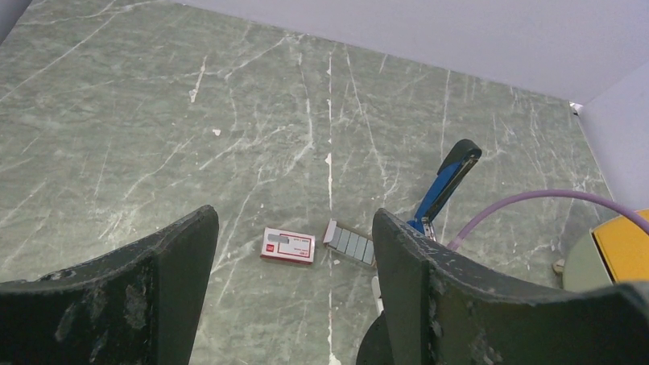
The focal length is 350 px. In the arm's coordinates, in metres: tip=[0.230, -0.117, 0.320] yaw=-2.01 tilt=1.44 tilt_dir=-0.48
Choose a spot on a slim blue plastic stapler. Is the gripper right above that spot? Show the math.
Slim blue plastic stapler: at (443, 188)
Going straight down, the gripper lands at: (226, 322)
Gap right in the image ≈ 0.256 m
Gap up in the image ≈ 0.167 m
Image right, in the arm's axes = (cos(yaw), sin(yaw)) = (cos(-2.01), sin(-2.01)) = (-0.425, -0.905)
Image up, in the arm's axes = (-sin(yaw), cos(yaw)) = (0.905, -0.425)
Move = gap right × image right + gap up × image up = 0.256 × (-0.425, -0.905) + 0.167 × (0.905, -0.425) = (0.042, -0.303) m
Goal = tip + move = (0.230, -0.117) + (0.042, -0.303) = (0.272, -0.420) m
Distance to move = √(0.042² + (-0.303)²) = 0.306 m
Lined up (within 0.02 m)? 0.306 ≥ 0.02, so no
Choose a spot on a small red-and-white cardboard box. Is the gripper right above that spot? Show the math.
Small red-and-white cardboard box: at (288, 246)
Going straight down, the gripper lands at: (226, 322)
Gap right in the image ≈ 0.066 m
Gap up in the image ≈ 0.094 m
Image right, in the arm's axes = (cos(yaw), sin(yaw)) = (cos(-2.01), sin(-2.01)) = (-0.425, -0.905)
Image up, in the arm's axes = (-sin(yaw), cos(yaw)) = (0.905, -0.425)
Move = gap right × image right + gap up × image up = 0.066 × (-0.425, -0.905) + 0.094 × (0.905, -0.425) = (0.057, -0.100) m
Goal = tip + move = (0.230, -0.117) + (0.057, -0.100) = (0.287, -0.217) m
Distance to move = √(0.057² + (-0.100)²) = 0.115 m
Lined up (within 0.02 m)? 0.115 ≥ 0.02, so no
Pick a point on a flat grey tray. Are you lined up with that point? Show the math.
Flat grey tray: at (352, 244)
Going straight down, the gripper lands at: (226, 322)
Gap right in the image ≈ 0.160 m
Gap up in the image ≈ 0.109 m
Image right, in the arm's axes = (cos(yaw), sin(yaw)) = (cos(-2.01), sin(-2.01)) = (-0.425, -0.905)
Image up, in the arm's axes = (-sin(yaw), cos(yaw)) = (0.905, -0.425)
Move = gap right × image right + gap up × image up = 0.160 × (-0.425, -0.905) + 0.109 × (0.905, -0.425) = (0.031, -0.191) m
Goal = tip + move = (0.230, -0.117) + (0.031, -0.191) = (0.261, -0.308) m
Distance to move = √(0.031² + (-0.191)²) = 0.193 m
Lined up (within 0.02 m)? 0.193 ≥ 0.02, so no
